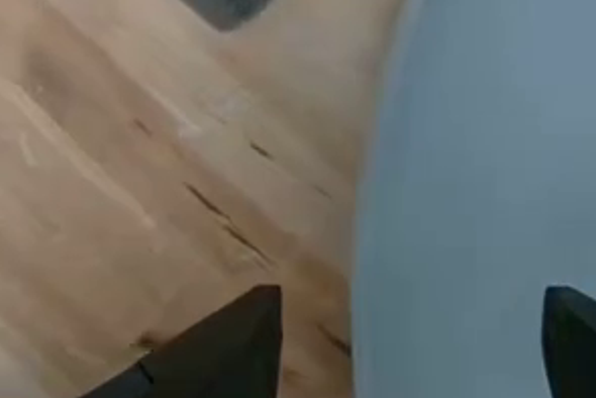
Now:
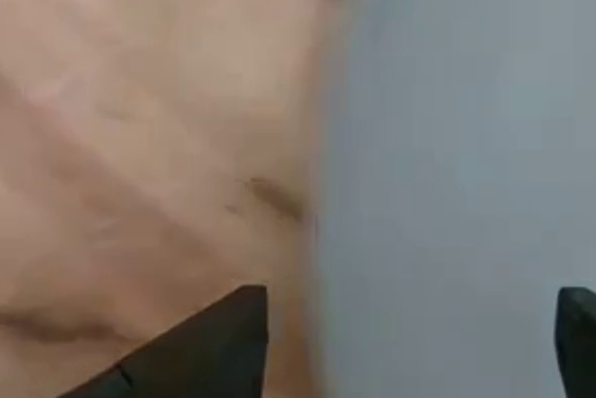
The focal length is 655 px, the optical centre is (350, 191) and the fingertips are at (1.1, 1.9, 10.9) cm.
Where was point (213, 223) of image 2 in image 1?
[342, 256]
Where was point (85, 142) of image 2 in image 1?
[233, 179]
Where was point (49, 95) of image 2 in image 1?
[201, 132]
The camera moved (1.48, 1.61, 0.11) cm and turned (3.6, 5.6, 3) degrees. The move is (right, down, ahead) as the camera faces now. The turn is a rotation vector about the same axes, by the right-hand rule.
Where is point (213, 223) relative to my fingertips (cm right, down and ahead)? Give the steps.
Same point in image 1: (342, 256)
Lens distortion: small
With the camera's turn undone = (342, 256) rotated by (-3.6, -5.6, -3) degrees = (282, 300)
Shift in y = 300 - 223 = 77 px
Pixels from centre = 300 - 191 = 109 px
Depth = (focal length · move down - pixels from centre · move ahead) / shift = (655 · 1.61 - 109 · 0.11) / 77 = (1054.55 - 11.99) / 77 = 1042.56 / 77 = 13.5 cm
Right of the camera = (x - centre x) · depth / focal length = (213 - 350) · 13.5 / 655 = -2.8 cm
Down from the camera = (y - centre y) · depth / focal length = (223 - 191) · 13.5 / 655 = 0.7 cm
From the fingertips = (right, down, depth) - fingertips = (-2.8, 0.7, 13.5) - (1.1, 1.9, 10.9) = (-3.9, -1.2, 2.6) cm
Between the fingers? no
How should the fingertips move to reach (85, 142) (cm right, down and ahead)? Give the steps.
Same point in image 1: (233, 179)
Lens distortion: small
With the camera's turn undone = (233, 179) rotated by (-3.6, -5.6, -3) degrees = (166, 228)
Shift in y = 228 - 142 = 86 px
Pixels from centre = 228 - 191 = 37 px
Depth = (focal length · move down - pixels from centre · move ahead) / shift = (655 · 1.61 - 37 · 0.11) / 86 = (1054.55 - 4.07) / 86 = 1050.48 / 86 = 12.2 cm
Right of the camera = (x - centre x) · depth / focal length = (85 - 350) · 12.2 / 655 = -4.9 cm
Down from the camera = (y - centre y) · depth / focal length = (142 - 191) · 12.2 / 655 = -0.9 cm
From the fingertips = (right, down, depth) - fingertips = (-4.9, -0.9, 12.2) - (1.1, 1.9, 10.9) = (-6.0, -2.8, 1.3) cm
Between the fingers? no
